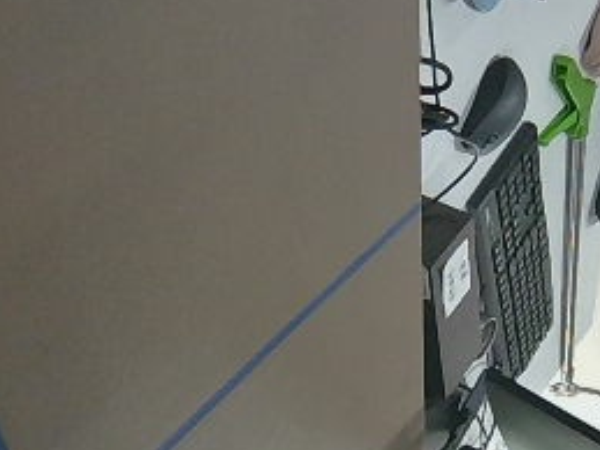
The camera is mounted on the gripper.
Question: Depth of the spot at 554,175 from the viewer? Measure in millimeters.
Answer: 1401 millimeters

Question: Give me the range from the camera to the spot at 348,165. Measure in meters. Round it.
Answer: 0.76 meters

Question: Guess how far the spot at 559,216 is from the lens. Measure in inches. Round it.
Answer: 58 inches

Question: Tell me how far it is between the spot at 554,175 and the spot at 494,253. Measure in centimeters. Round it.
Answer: 19 centimeters

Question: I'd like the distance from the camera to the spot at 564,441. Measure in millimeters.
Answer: 1067 millimeters

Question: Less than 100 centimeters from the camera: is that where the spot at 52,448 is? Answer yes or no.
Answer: yes

